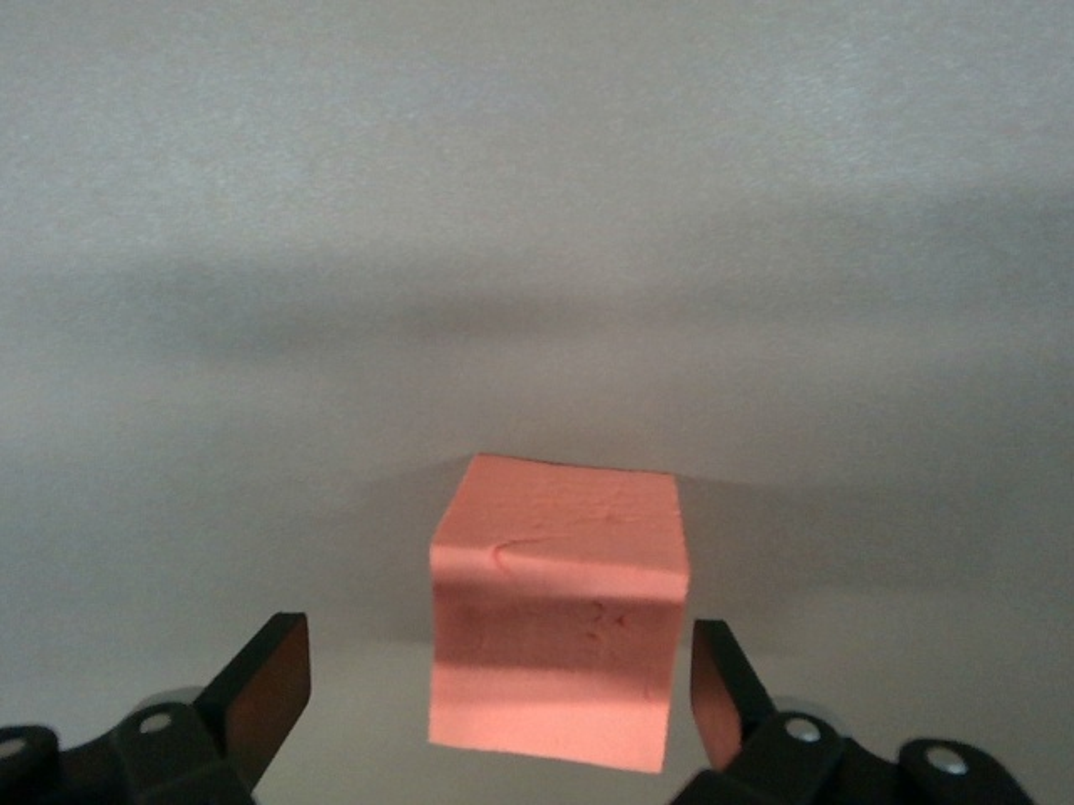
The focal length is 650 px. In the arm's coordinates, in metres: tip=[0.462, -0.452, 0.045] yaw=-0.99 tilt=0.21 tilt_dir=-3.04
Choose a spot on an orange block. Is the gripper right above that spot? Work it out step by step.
Orange block: pixel (559, 612)
Where the gripper would land: (501, 655)
Offset right in the picture ~ 0.015 m
Offset up in the picture ~ 0.018 m
Picture right, in the arm's axes = (cos(yaw), sin(yaw)) = (cos(-0.99), sin(-0.99)) = (0.549, -0.836)
Picture up, in the arm's axes = (-sin(yaw), cos(yaw)) = (0.836, 0.549)
Move = offset right * picture right + offset up * picture up = 0.015 * (0.549, -0.836) + 0.018 * (0.836, 0.549) = (0.023, -0.003) m
Target = tip + move = (0.462, -0.452) + (0.023, -0.003) = (0.485, -0.455) m
Distance to move = sqrt(0.023**2 + (-0.003)**2) = 0.023 m
Lined up (within 0.02 m)? 0.023 >= 0.02, so no
